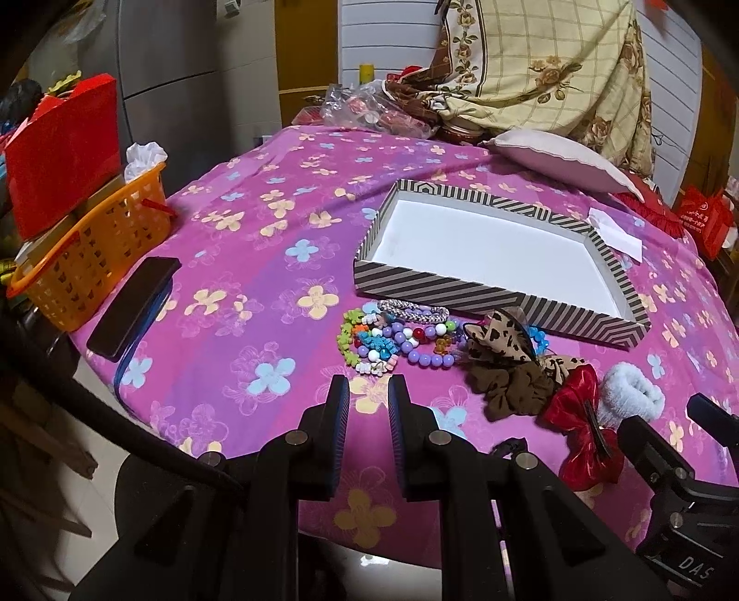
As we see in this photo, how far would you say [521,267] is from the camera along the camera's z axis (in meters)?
0.315

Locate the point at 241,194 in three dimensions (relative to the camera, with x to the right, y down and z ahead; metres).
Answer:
(-0.238, -0.214, 0.457)

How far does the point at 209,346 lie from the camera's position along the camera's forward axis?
0.234 metres

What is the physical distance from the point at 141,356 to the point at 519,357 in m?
0.346

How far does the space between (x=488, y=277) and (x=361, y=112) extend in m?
0.839

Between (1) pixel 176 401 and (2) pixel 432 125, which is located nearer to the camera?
(1) pixel 176 401

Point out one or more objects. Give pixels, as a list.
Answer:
- bead bracelets (397, 340)

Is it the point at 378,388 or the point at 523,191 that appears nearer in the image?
the point at 378,388

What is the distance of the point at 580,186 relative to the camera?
1.706 feet

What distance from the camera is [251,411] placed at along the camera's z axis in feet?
0.638

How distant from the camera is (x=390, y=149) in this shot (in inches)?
24.23

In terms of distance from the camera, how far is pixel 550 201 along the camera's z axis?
47.4 cm

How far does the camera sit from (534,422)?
18.6 centimetres

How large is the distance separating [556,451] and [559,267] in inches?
9.94

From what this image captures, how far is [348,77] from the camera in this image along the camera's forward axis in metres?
0.981

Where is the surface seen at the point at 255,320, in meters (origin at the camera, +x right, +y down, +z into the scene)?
(-0.109, 0.010, 0.256)

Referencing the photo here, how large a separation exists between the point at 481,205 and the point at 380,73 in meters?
1.044
